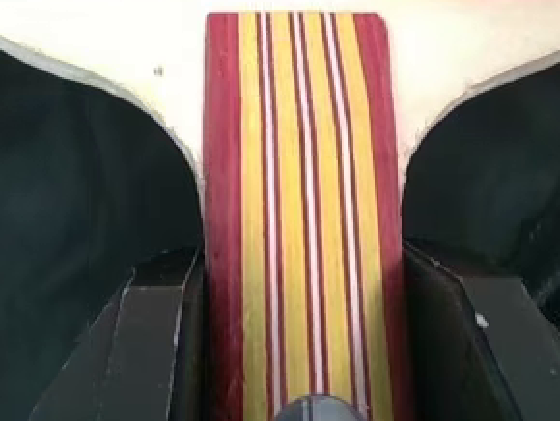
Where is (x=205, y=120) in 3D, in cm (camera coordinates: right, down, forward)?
(-1.0, -1.2, 9.8)

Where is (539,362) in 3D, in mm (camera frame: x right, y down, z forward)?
(22, 13, 69)

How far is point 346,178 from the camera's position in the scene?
0.303 ft

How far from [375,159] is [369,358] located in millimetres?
25

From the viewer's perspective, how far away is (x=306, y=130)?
0.10m

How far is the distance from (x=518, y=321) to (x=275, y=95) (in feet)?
0.14

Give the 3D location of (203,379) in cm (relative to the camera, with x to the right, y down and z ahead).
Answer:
(-0.8, 1.8, 8.0)

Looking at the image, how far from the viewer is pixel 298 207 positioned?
9.0 cm

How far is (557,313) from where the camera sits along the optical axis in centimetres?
14.5

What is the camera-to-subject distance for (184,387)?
0.219 feet

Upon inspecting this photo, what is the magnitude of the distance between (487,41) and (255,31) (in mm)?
33

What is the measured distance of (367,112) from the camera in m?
0.10

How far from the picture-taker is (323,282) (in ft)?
0.28

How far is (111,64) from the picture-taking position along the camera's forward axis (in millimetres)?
103

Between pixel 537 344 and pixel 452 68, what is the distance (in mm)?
49

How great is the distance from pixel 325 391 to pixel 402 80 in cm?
4.5

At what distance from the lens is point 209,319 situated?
8.4cm
